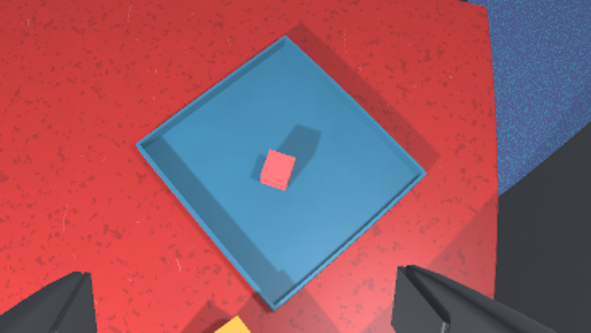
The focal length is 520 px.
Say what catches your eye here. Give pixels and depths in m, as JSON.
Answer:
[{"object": "tray", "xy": [322, 183], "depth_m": 0.486}, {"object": "cube", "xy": [278, 170], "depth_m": 0.461}]

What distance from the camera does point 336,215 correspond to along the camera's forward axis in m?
0.48

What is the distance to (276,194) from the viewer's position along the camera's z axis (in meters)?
0.48

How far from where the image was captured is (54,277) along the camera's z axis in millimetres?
435

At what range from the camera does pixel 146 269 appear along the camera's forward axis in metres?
0.45

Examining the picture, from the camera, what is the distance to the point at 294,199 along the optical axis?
478 mm

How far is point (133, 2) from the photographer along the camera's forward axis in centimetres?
55.4

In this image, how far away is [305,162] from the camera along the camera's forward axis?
0.49 m

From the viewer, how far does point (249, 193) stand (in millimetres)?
477
